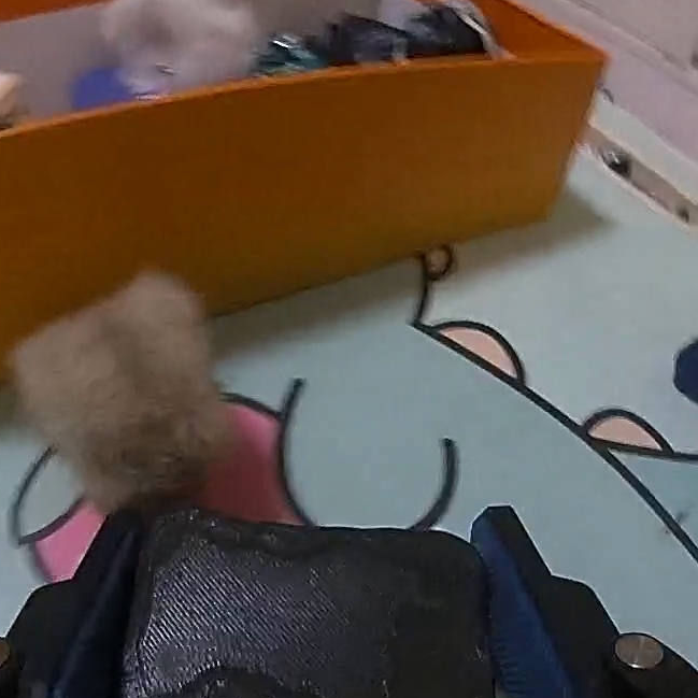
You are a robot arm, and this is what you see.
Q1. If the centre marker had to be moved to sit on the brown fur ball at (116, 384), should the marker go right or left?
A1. left

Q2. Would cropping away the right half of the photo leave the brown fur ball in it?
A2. yes

